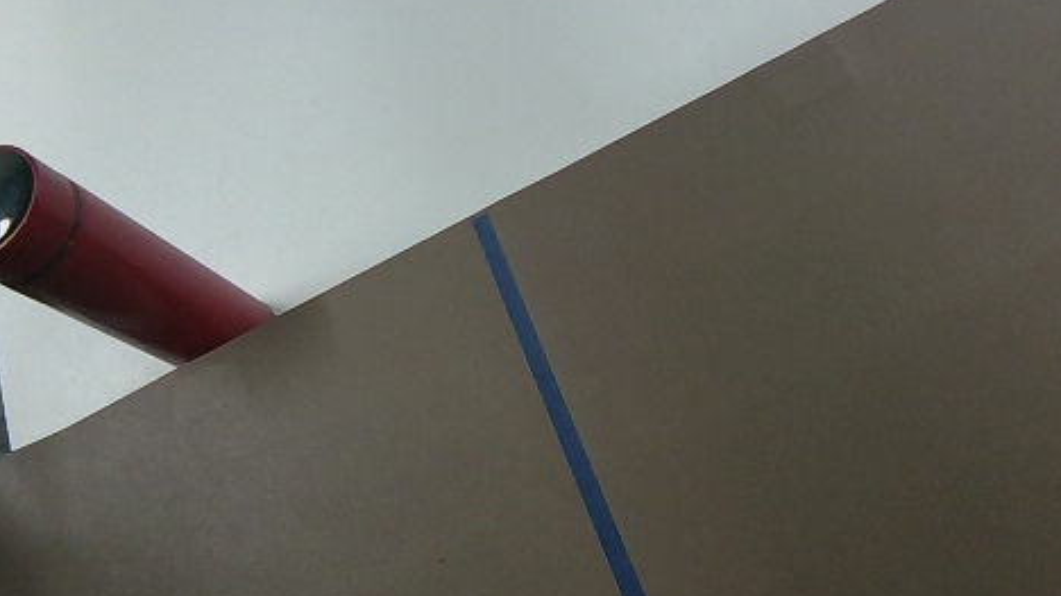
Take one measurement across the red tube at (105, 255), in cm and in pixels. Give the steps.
Actual span ≈ 5.9 cm
Opposite edges: (75, 316), (124, 217)
Span in pixels = √((124 − 75)² + (316 − 217)²) = 110 px
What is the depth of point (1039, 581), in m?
0.443
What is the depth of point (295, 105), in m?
0.775
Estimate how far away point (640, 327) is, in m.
0.532
